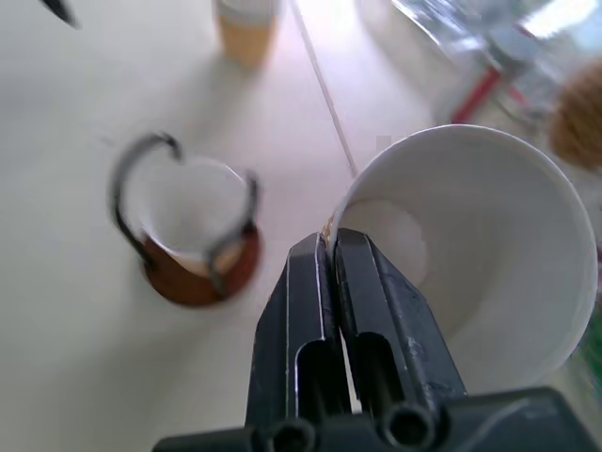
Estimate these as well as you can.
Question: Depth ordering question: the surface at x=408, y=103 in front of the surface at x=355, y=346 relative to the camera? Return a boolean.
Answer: false

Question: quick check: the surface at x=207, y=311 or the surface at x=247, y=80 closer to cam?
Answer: the surface at x=207, y=311

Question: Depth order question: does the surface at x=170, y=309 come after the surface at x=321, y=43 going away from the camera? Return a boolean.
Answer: false

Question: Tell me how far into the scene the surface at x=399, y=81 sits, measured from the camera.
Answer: about 46.4 centimetres

